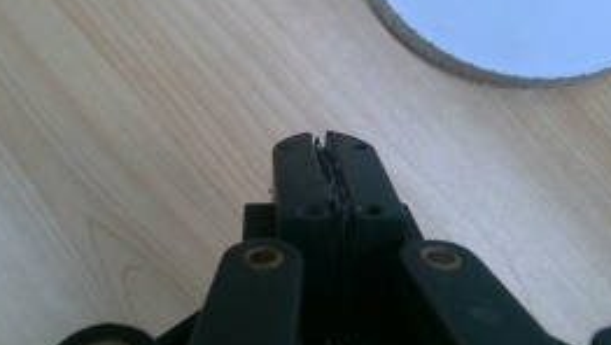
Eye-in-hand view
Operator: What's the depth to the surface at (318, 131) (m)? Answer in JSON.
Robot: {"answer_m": 0.242}
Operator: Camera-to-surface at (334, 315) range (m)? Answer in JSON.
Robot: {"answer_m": 0.086}
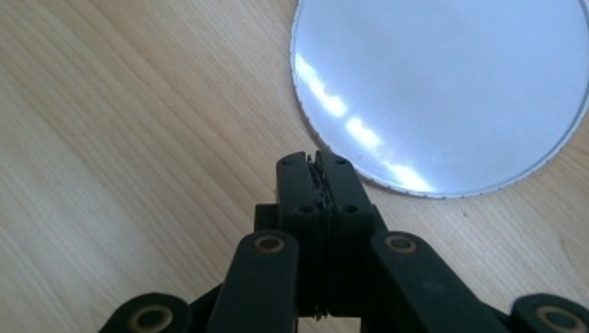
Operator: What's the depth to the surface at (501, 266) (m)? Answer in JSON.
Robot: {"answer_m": 0.217}
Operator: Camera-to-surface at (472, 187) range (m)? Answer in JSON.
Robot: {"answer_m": 0.210}
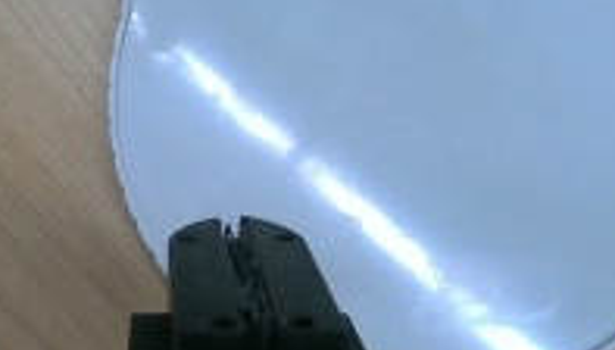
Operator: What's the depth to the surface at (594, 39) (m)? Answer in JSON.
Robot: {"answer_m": 0.206}
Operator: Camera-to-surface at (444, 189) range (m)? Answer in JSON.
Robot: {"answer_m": 0.196}
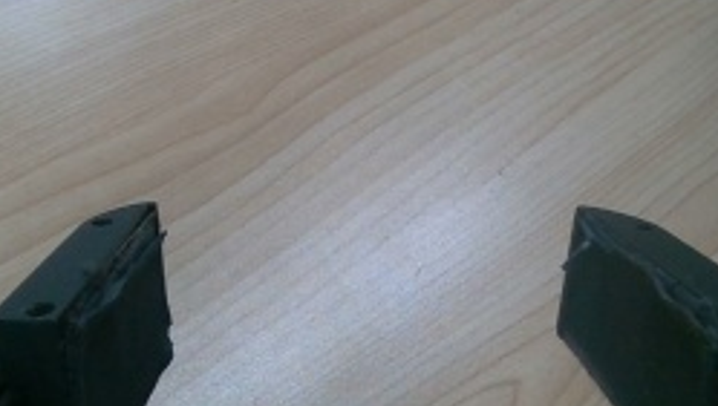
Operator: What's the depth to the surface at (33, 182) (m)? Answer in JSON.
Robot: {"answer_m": 0.186}
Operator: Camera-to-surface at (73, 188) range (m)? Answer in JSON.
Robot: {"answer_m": 0.187}
